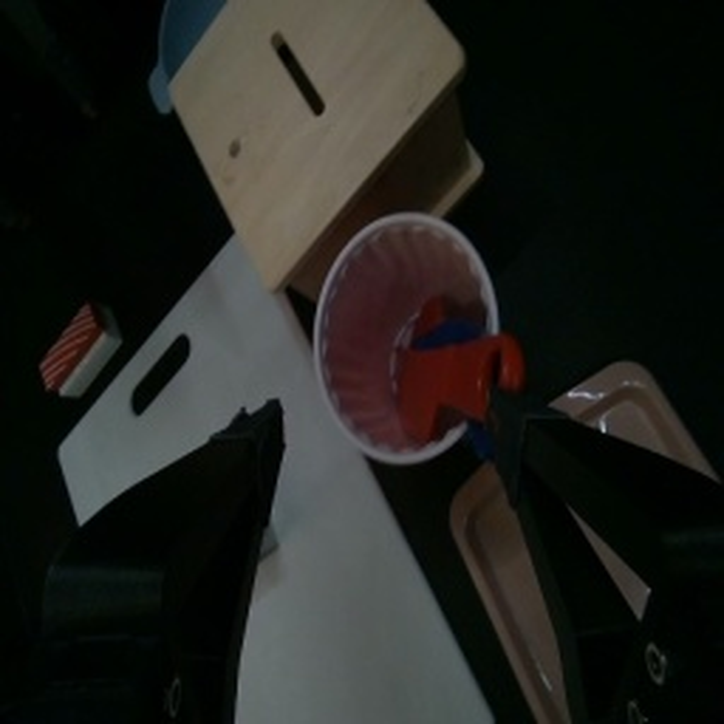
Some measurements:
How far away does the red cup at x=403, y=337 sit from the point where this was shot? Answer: 33.7 centimetres
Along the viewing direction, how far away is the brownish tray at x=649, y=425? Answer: 29.1 centimetres
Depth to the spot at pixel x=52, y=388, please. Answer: 44.5 centimetres
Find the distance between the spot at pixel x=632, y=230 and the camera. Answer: 31.0 centimetres
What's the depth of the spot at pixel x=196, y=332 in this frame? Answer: 42.6 centimetres
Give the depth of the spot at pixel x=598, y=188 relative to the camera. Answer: 32.2 centimetres
